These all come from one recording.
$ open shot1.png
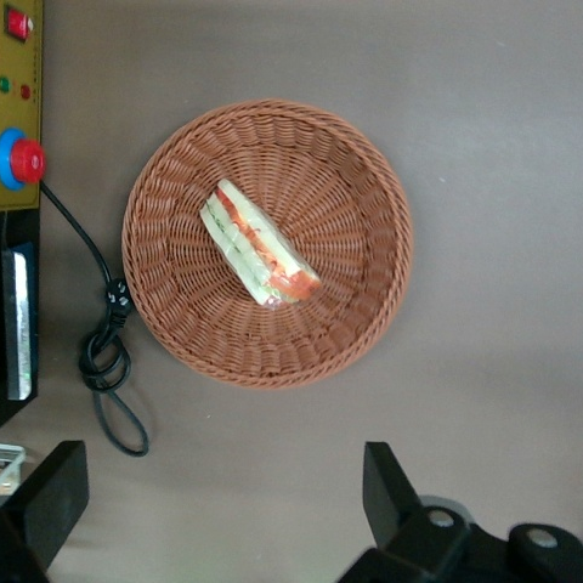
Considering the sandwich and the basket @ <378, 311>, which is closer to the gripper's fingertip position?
sandwich
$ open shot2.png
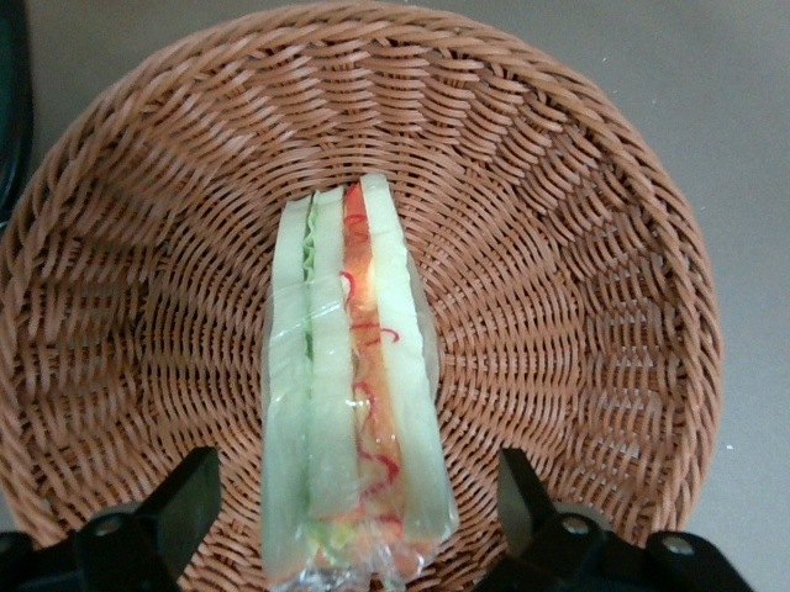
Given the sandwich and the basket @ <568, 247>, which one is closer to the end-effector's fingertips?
sandwich
